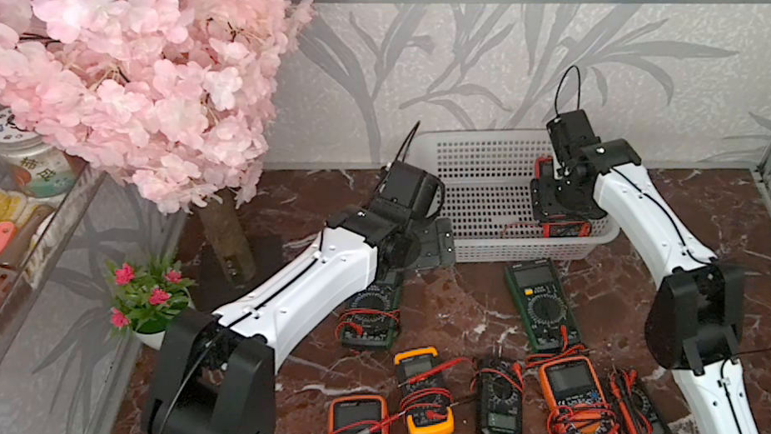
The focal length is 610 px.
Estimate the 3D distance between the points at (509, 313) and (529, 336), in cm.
6.4
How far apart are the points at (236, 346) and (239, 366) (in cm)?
3.7
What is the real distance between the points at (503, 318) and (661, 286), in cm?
38.3
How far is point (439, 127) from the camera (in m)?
1.207
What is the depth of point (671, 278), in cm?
67.4
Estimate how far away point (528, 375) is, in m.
0.952
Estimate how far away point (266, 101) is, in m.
0.774
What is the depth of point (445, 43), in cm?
106.6
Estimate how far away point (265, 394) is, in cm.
49.3
